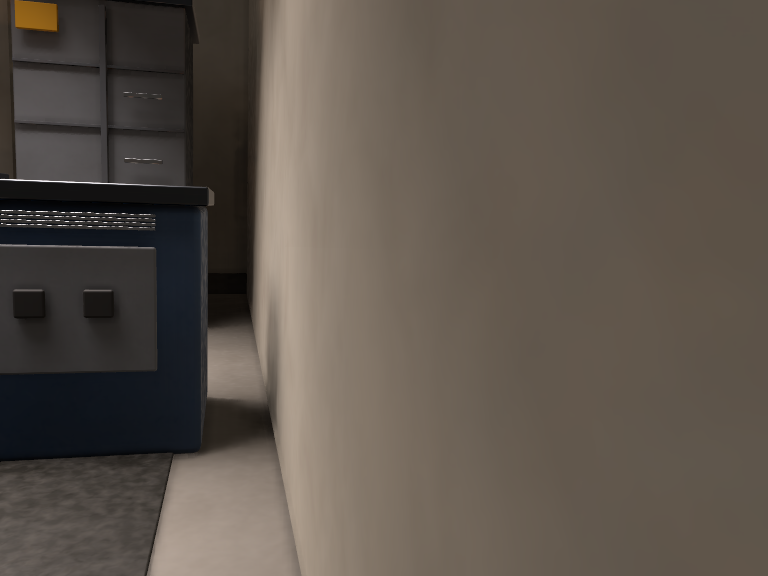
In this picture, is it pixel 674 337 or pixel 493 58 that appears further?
pixel 493 58

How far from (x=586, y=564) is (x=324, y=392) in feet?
3.23

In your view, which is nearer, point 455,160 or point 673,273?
point 673,273

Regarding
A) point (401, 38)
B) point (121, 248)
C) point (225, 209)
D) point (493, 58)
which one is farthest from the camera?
point (225, 209)

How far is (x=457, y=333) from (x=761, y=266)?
32.5 centimetres

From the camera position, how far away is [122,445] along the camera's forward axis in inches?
95.02

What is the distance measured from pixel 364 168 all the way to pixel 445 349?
42.5 cm

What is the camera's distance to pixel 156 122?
452.8cm

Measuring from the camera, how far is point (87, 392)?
2361mm

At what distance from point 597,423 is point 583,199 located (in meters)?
0.12

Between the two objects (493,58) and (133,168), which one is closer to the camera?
(493,58)

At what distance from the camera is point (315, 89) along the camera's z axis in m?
1.46

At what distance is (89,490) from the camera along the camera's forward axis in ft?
6.95

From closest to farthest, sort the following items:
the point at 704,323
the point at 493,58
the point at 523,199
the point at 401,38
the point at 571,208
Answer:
the point at 704,323 < the point at 571,208 < the point at 523,199 < the point at 493,58 < the point at 401,38

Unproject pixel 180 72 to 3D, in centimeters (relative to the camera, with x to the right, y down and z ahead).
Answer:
(-141.3, -149.7, 449.6)

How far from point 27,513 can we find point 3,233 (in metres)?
0.94

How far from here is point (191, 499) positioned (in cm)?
211.2

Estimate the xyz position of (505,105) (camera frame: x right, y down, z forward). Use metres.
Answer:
(0.085, -0.128, 0.454)

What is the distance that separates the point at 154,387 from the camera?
2414mm

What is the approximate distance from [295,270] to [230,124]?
212.04 inches

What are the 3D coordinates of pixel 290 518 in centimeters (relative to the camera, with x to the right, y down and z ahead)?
(-28.9, 71.3, 200.4)

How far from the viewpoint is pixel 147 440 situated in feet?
7.98

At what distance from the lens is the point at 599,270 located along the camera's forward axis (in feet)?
1.11
